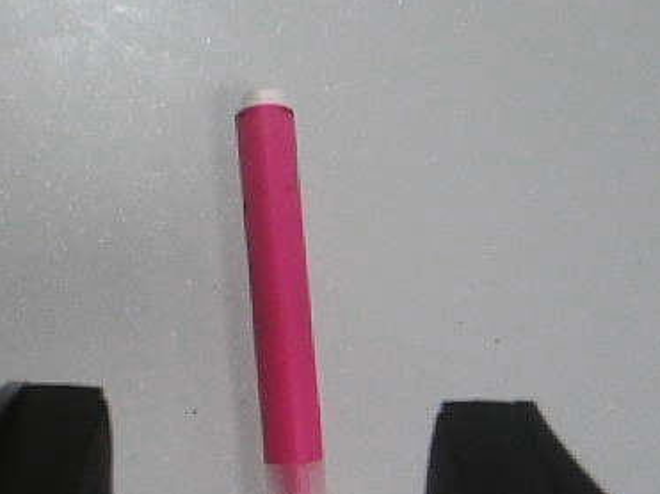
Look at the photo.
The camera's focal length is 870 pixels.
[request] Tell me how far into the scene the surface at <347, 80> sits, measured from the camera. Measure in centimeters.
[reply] Somewhere near 25 cm.
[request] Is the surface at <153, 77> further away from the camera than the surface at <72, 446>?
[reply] Yes
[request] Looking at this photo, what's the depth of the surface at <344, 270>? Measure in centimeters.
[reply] Close to 24 cm.
